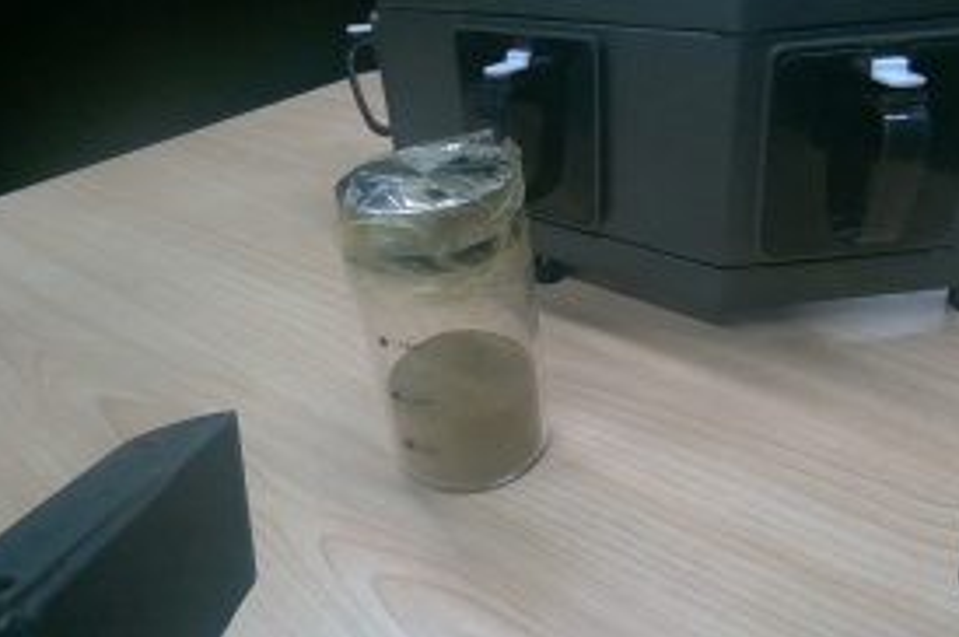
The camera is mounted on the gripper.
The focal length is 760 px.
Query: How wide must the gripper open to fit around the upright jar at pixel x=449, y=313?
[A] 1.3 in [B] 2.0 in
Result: [B]
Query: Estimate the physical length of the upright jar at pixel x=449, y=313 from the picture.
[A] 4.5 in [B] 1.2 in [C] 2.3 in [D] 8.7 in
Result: [A]
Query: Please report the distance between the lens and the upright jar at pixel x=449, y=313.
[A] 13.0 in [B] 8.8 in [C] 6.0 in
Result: [B]
